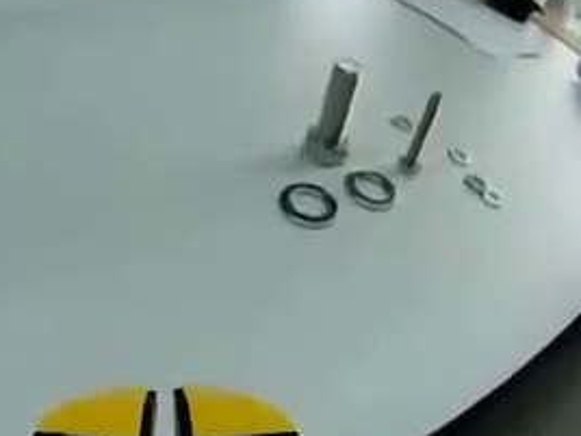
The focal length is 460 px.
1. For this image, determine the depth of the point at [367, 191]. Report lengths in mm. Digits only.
300
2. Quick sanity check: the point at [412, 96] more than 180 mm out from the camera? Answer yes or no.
Yes
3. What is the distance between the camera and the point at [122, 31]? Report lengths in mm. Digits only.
400
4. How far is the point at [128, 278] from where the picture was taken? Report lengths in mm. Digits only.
210
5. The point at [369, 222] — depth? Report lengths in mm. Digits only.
280
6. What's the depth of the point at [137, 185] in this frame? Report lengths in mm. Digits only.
256
